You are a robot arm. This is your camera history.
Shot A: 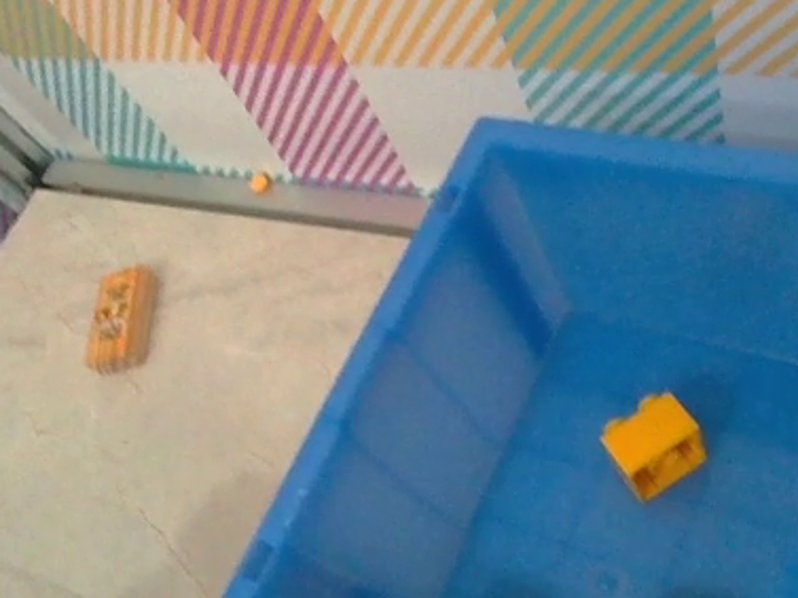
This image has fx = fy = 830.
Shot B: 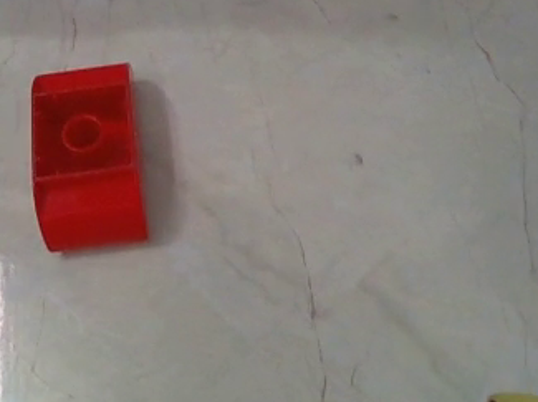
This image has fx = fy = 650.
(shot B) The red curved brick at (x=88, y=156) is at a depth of 20.0 cm.
